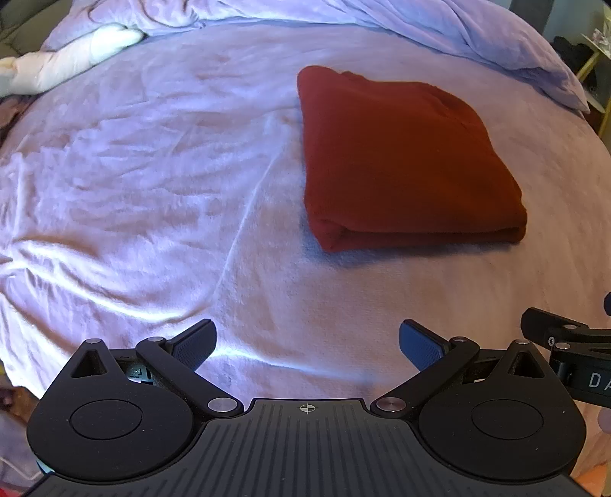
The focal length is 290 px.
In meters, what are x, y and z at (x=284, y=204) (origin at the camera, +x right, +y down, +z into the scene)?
(-0.020, -0.043, 0.253)

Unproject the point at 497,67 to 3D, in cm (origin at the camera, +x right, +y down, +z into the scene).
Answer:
(42.7, -41.5, 43.3)

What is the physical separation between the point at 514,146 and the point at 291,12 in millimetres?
539

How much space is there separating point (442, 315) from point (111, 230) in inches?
12.88

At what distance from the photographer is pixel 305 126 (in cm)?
26.3

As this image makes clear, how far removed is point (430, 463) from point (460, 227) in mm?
214

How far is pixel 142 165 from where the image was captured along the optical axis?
298mm

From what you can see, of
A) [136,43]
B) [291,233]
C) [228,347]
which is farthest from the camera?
[136,43]

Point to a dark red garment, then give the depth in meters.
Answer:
(401,161), 0.218 meters

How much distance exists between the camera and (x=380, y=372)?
7.58 inches

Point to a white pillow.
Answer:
[72, 57]

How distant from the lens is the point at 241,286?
0.727 feet

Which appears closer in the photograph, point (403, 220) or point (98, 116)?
point (403, 220)

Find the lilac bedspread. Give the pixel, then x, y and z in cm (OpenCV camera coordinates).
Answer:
(152, 172), at (-18.1, -9.4, 29.1)

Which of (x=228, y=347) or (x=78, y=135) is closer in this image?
(x=228, y=347)

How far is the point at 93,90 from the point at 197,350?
656 millimetres

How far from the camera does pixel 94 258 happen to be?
23.2cm

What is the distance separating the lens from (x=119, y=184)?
0.285 metres

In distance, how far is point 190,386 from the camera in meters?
0.067

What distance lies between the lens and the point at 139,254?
0.792 feet
